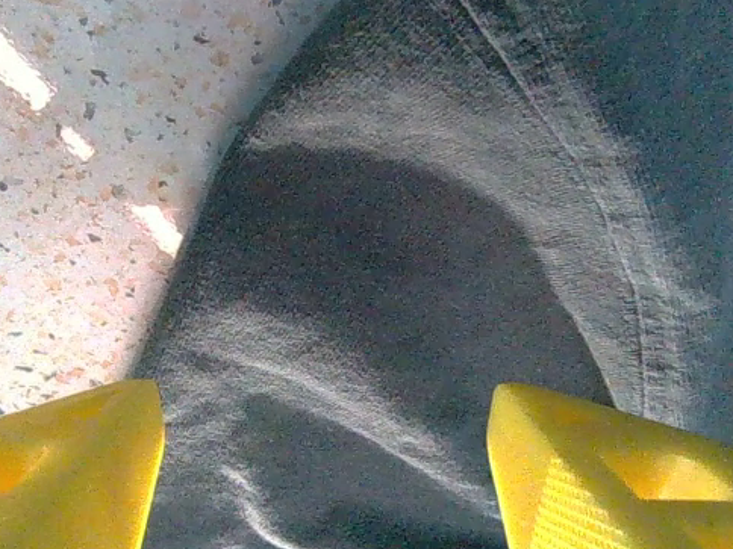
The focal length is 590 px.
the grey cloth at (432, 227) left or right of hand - right
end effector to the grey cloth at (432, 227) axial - 4.2 cm
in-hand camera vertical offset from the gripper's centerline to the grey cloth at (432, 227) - up 0.9 cm
